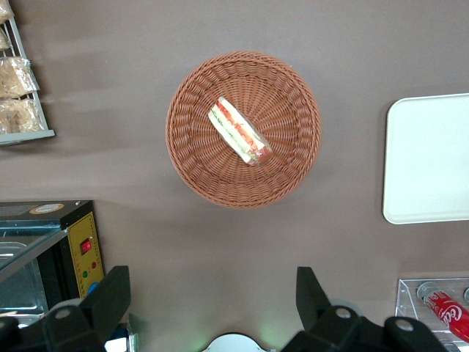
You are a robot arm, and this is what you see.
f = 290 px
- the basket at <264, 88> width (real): 29 centimetres.
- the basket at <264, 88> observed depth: 55 centimetres.
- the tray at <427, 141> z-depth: 58 centimetres.
